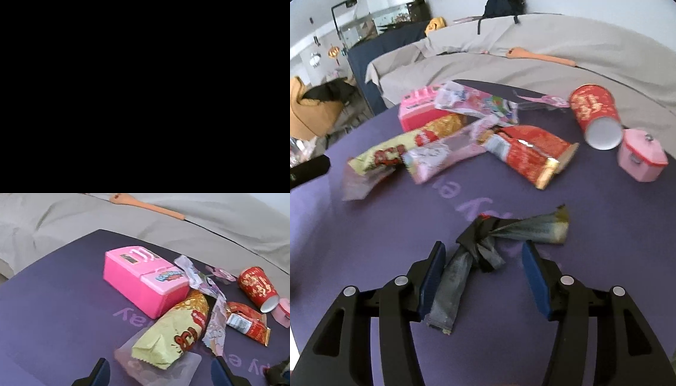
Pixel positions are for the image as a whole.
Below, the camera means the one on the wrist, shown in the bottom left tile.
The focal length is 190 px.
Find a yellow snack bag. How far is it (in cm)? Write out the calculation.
Location: (176, 334)
Edge pixels: (160, 317), (189, 349)
Size in the image = sqrt((189 - 160)^2 + (349 - 317)^2) = 43 px
Real size ≈ 4.4 cm
Depth = focal length * real size / size in the image = 190 * 4.4 / 43 = 19.4 cm
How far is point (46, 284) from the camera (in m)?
0.23
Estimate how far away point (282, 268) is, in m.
0.84
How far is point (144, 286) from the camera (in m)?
0.22
